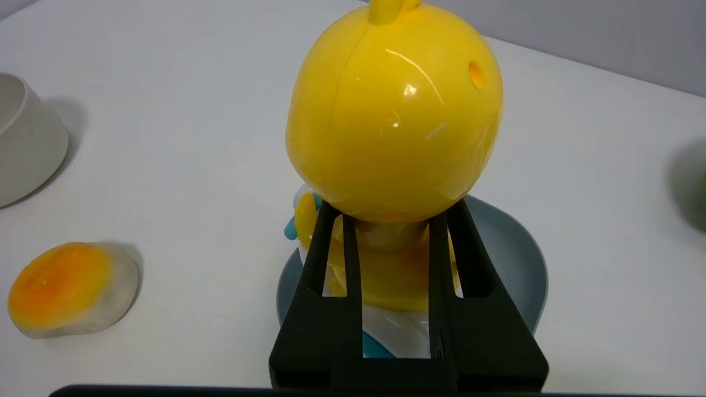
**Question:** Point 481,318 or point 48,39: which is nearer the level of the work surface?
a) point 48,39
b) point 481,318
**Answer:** a) point 48,39

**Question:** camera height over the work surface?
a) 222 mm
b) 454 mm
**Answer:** a) 222 mm

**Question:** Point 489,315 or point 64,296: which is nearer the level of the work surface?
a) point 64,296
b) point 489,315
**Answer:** a) point 64,296

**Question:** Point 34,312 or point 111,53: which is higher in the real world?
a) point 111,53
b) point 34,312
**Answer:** b) point 34,312

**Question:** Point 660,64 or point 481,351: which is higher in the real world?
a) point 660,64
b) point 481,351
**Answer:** b) point 481,351

